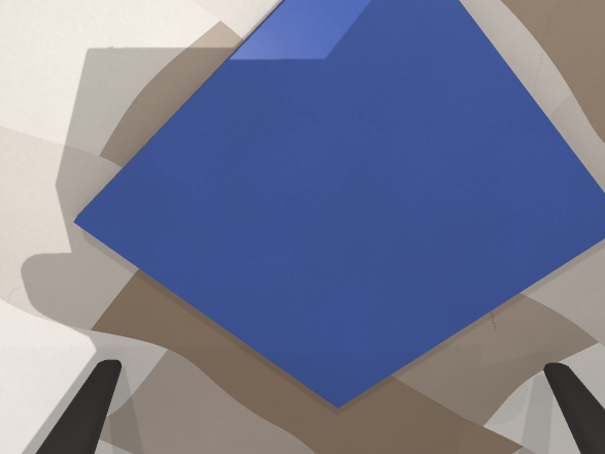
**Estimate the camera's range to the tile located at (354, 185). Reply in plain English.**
Close to 0.102 metres.

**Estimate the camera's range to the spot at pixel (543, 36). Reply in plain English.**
Close to 0.092 metres.

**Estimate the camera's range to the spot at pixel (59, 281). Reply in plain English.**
Close to 0.115 metres.

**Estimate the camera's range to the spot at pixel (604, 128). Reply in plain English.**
Close to 0.101 metres.

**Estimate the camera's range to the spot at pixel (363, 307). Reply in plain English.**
Close to 0.118 metres.

